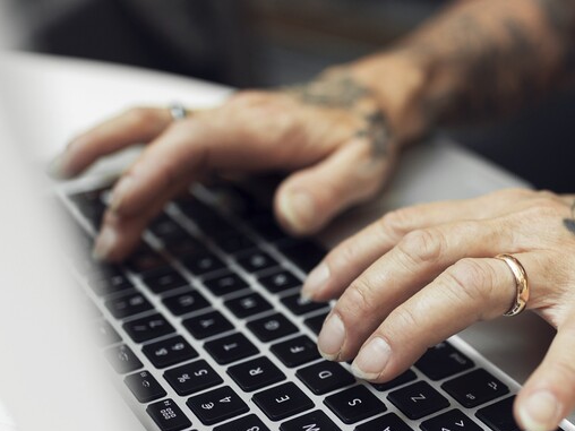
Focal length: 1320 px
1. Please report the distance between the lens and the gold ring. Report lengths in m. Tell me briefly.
It's 0.47 m away.
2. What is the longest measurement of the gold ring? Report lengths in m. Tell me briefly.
around 0.02 m
